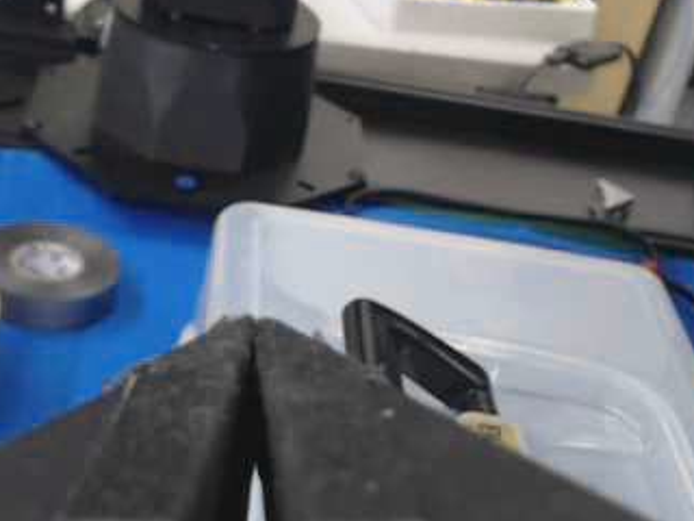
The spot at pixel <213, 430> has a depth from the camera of 113 mm.
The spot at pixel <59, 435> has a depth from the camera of 110 mm.
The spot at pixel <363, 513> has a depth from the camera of 92 mm.
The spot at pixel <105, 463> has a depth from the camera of 103 mm.
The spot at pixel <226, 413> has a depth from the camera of 120 mm.
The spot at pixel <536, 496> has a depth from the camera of 96 mm.
